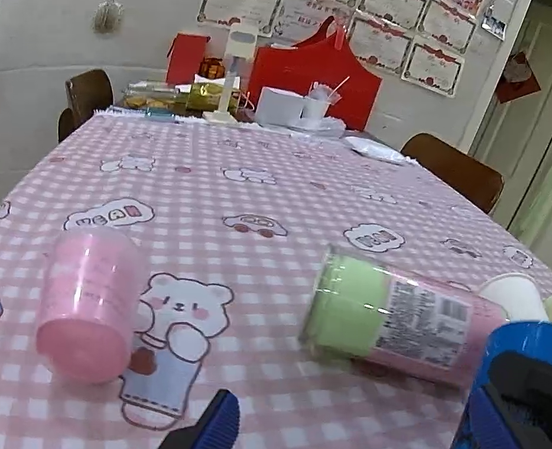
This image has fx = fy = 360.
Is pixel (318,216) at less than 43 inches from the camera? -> yep
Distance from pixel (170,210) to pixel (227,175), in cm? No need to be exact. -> Between pixel (227,175) and pixel (170,210), the distance is 14 centimetres.
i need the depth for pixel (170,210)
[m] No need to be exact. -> In camera coordinates, pixel (170,210) has a depth of 0.37 metres.
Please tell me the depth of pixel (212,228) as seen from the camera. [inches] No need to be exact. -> The distance between the lens and pixel (212,228) is 14 inches.
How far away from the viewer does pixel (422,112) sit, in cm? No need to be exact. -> Seen from the camera, pixel (422,112) lies at a depth of 144 centimetres.
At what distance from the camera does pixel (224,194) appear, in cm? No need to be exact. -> From where the picture was taken, pixel (224,194) is about 44 centimetres away.
